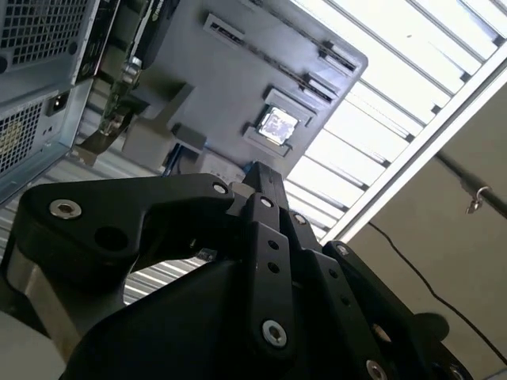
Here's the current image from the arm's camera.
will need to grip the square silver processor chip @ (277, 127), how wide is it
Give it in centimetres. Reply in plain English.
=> A grasp on the square silver processor chip @ (277, 127) requires a jaw opening of about 3.6 cm.
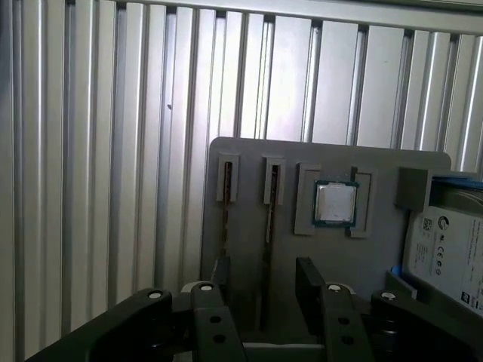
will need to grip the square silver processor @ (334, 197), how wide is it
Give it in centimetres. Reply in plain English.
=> A grasp on the square silver processor @ (334, 197) requires a jaw opening of about 3.2 cm.
